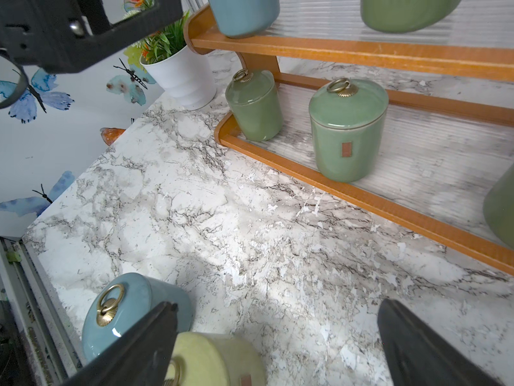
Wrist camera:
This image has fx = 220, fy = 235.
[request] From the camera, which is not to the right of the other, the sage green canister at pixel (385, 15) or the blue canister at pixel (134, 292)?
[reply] the blue canister
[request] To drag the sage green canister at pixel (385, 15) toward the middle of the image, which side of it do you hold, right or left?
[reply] left
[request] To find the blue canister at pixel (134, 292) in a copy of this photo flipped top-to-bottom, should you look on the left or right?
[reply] left
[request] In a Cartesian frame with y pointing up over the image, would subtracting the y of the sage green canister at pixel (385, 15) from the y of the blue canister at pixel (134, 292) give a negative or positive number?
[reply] negative
